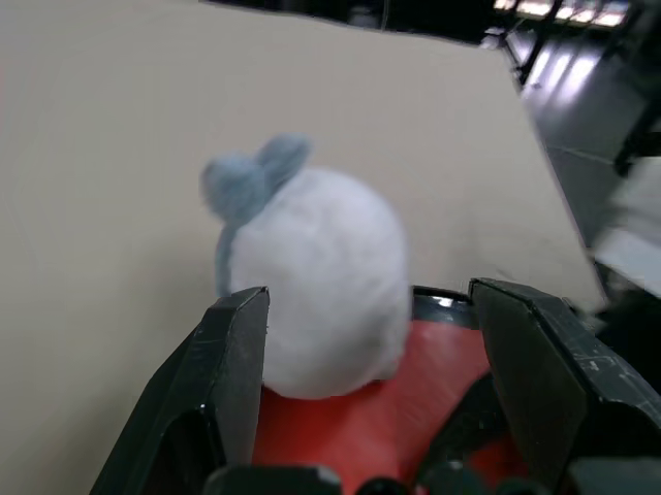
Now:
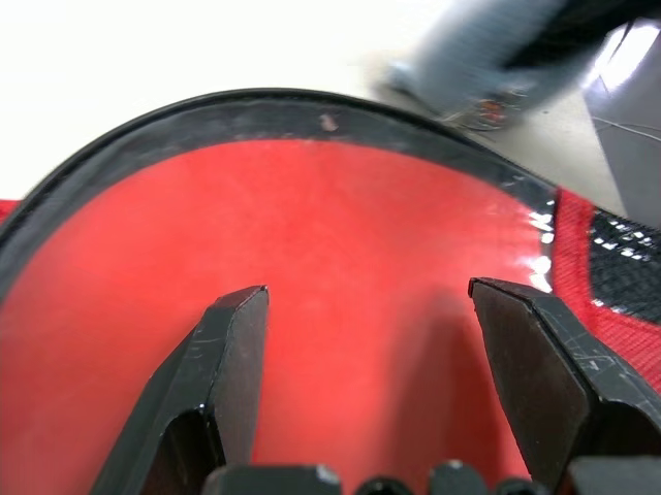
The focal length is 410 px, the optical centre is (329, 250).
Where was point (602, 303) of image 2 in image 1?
hidden
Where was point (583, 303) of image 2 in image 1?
hidden
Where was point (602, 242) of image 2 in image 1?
hidden
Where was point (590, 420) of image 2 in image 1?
on the gripper
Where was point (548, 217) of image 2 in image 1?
hidden
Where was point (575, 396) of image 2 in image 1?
on the gripper
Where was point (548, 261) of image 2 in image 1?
hidden
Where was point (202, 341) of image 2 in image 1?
on the gripper
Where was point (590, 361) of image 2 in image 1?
on the gripper
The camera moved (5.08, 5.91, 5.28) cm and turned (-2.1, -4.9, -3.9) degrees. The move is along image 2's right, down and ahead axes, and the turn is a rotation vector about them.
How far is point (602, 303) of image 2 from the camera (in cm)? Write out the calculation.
Same point in image 1: hidden, so can't triangulate
Depth ≈ 12.8 cm
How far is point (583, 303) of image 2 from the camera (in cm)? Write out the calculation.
Same point in image 1: hidden, so can't triangulate
Depth ≈ 12.7 cm
